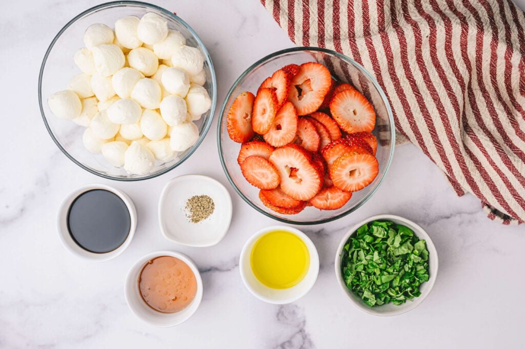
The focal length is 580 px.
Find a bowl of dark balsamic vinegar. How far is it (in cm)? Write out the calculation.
Position in the image: (96, 222)
Opposite edges: (58, 228), (135, 216)
Apparent size = sqrt((135 - 58)^2 + (228 - 216)^2) = 78 px
Real size: about 7.6 cm
Distance from the camera = focal length * real size / apparent size = 580 * 7.6 / 78 = 56.5 cm
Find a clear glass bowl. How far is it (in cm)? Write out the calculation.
Position in the image: (340, 74)
Opposite edges: (237, 192), (369, 74)
Apparent size = sqrt((369 - 237)^2 + (192 - 74)^2) = 177 px
Real size: about 15.7 cm
Distance from the camera = focal length * real size / apparent size = 580 * 15.7 / 177 = 51.4 cm
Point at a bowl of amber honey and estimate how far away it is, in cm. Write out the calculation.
Position in the image: (164, 288)
Opposite edges: (126, 299), (200, 278)
Apparent size = sqrt((200 - 126)^2 + (299 - 278)^2) = 77 px
Real size: about 7.6 cm
Distance from the camera = focal length * real size / apparent size = 580 * 7.6 / 77 = 57.2 cm
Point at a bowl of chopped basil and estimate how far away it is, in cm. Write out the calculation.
Position in the image: (386, 265)
Opposite edges: (336, 258), (437, 272)
Apparent size = sqrt((437 - 336)^2 + (272 - 258)^2) = 102 px
Real size: about 9.5 cm
Distance from the camera = focal length * real size / apparent size = 580 * 9.5 / 102 = 54.0 cm
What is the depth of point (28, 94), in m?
0.564
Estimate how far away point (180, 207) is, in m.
0.567
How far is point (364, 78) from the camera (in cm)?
50.6
